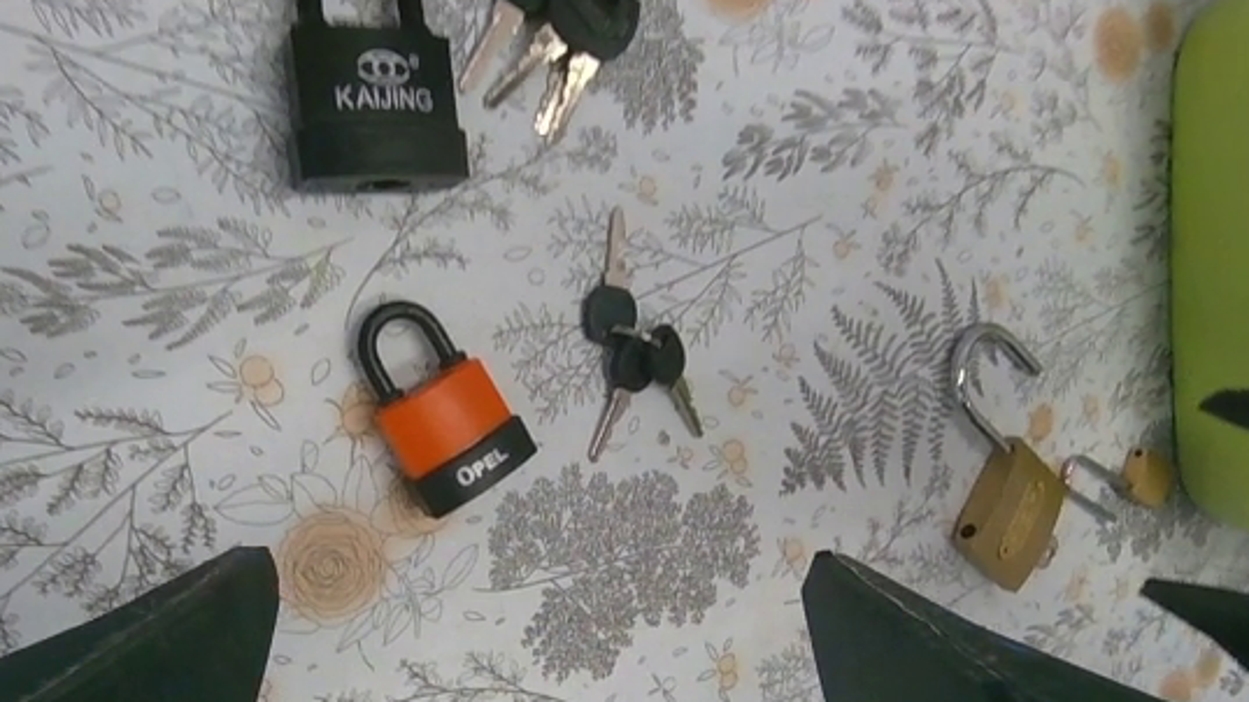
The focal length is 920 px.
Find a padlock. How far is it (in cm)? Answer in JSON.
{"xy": [368, 87], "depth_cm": 28.5}
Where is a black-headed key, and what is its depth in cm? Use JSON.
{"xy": [668, 354], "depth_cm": 36.4}
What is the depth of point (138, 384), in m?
0.287
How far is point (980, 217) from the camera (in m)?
0.455
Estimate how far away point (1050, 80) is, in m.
0.469
